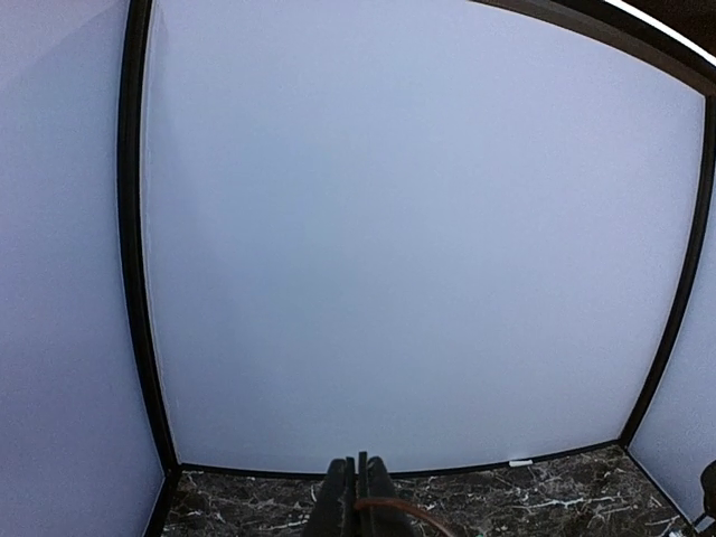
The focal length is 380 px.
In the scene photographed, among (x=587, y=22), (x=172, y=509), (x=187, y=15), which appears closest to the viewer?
(x=187, y=15)

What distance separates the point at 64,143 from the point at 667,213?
110.6 cm

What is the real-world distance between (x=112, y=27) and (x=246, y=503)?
86.3 cm

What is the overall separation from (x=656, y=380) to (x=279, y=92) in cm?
110.5

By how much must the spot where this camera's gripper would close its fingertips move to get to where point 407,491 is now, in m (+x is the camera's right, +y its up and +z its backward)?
(0.121, -0.412, -0.617)

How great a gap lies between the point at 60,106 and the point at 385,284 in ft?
1.820

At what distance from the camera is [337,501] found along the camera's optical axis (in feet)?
0.231

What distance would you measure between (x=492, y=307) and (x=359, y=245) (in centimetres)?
27.7

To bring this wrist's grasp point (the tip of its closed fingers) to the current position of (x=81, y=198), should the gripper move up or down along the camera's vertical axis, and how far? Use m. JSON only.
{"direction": "up", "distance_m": 0.150}

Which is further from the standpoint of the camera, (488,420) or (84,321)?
(488,420)

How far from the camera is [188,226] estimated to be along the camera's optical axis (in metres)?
0.587

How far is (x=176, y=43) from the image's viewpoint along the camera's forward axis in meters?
0.493

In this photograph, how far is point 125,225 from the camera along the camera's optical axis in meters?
0.552

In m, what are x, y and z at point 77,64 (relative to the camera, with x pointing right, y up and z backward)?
(-0.349, 0.264, -0.359)

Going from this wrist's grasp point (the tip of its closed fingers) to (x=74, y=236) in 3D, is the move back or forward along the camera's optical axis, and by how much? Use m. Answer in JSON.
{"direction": "forward", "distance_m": 0.325}

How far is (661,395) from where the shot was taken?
746 mm

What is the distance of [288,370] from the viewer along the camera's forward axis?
2.229 feet

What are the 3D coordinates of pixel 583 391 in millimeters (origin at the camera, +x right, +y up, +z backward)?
(559, -288, -767)

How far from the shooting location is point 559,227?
638 mm

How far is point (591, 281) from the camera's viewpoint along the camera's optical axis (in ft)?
2.235

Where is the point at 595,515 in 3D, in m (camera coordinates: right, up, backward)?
(0.531, -0.528, -0.589)

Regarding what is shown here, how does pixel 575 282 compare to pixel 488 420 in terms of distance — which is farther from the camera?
pixel 488 420

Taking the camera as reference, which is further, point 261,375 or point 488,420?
point 488,420

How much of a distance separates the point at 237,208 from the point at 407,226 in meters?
0.274

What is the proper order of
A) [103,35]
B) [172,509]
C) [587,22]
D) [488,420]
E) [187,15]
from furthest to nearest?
1. [587,22]
2. [488,420]
3. [172,509]
4. [187,15]
5. [103,35]

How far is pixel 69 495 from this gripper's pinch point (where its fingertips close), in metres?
0.509

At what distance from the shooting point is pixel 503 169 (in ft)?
1.956
